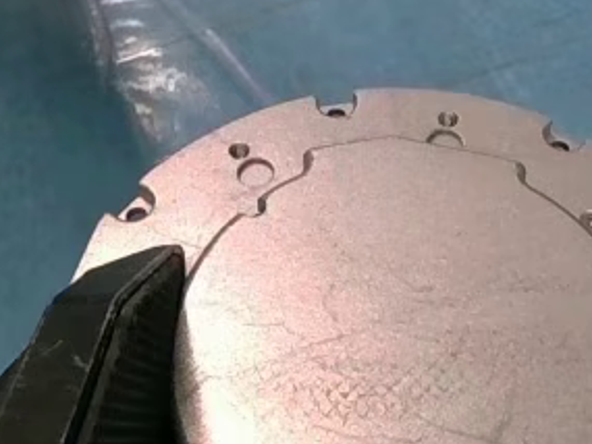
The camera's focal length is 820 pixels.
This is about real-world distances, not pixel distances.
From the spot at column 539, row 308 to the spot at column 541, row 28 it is 10.4 cm.
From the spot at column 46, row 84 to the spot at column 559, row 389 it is 14.1 cm.
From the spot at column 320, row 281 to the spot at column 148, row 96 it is 9.9 cm.
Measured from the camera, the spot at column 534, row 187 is 11.2 cm away.
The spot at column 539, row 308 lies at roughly 9.4 cm from the camera.
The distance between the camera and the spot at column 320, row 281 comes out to 9.7 cm.
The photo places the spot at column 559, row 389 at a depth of 8.8 cm.
